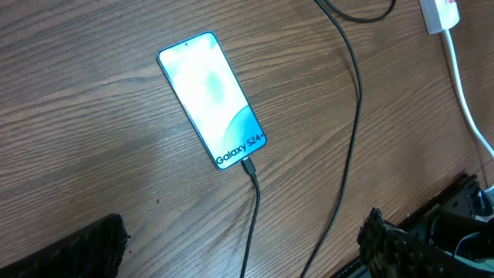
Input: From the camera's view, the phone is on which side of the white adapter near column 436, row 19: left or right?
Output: Left
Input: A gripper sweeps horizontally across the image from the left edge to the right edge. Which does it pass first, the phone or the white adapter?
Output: The phone
